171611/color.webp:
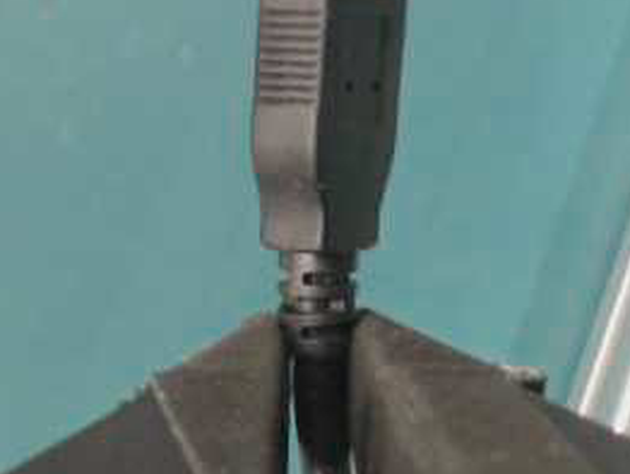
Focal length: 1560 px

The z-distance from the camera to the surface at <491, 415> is 109 mm.
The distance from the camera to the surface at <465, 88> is 256 mm.
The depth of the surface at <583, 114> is 258 mm.
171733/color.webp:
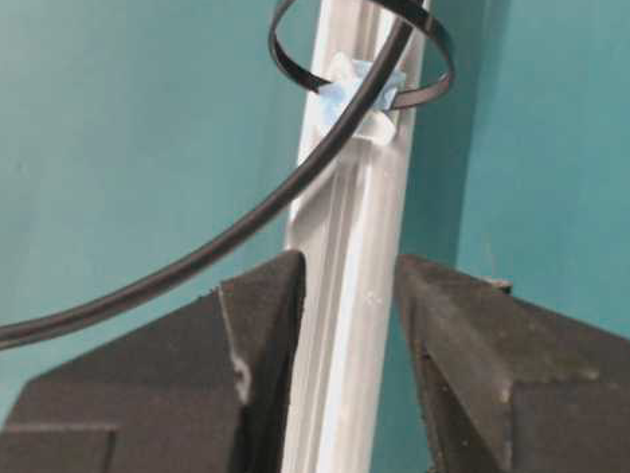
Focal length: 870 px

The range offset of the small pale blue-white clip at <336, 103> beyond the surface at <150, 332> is 123 mm.
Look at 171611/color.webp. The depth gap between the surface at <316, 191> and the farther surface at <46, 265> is 86 mm.
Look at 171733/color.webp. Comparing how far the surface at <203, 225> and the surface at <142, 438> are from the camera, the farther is the surface at <203, 225>.
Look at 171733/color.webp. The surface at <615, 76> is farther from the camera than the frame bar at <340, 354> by 41 mm.
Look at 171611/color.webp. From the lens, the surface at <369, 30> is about 155 mm away.
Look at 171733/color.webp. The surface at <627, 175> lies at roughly 258 mm from the camera.
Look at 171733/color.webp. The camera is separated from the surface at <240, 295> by 114 mm.
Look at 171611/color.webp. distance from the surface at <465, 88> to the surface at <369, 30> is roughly 103 mm
